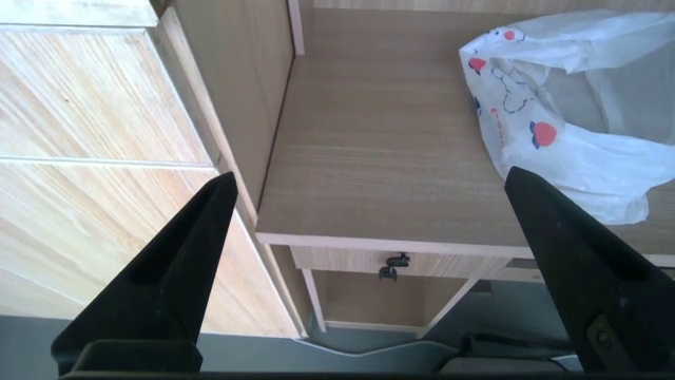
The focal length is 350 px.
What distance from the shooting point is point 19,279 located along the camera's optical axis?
1.976ft

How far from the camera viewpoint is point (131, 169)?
0.304 m

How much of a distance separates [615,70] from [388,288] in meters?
0.679

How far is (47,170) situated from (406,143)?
0.393 metres

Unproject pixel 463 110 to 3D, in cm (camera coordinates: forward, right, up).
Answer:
(49.6, 18.3, 12.6)

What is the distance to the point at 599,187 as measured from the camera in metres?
0.363

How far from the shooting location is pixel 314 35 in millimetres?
586

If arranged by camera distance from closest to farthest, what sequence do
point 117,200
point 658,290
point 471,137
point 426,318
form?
point 658,290
point 117,200
point 471,137
point 426,318

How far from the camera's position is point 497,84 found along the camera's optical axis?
41.2cm

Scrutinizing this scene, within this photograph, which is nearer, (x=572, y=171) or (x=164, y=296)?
(x=164, y=296)

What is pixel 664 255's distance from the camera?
383mm

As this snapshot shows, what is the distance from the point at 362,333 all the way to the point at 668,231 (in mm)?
767

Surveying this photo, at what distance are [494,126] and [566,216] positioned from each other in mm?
370

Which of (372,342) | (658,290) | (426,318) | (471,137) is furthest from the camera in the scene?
(372,342)

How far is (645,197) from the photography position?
391 mm

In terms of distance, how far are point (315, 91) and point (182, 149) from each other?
10.92 inches

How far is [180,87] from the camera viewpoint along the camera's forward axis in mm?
233

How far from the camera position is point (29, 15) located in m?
0.188

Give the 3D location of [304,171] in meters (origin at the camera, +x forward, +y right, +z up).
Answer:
(0.435, -0.042, 0.032)

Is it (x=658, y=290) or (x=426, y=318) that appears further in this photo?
(x=426, y=318)

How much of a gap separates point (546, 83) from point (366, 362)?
2.676 ft

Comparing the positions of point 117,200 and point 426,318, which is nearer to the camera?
point 117,200

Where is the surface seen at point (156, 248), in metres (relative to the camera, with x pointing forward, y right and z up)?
(0.089, -0.047, -0.013)
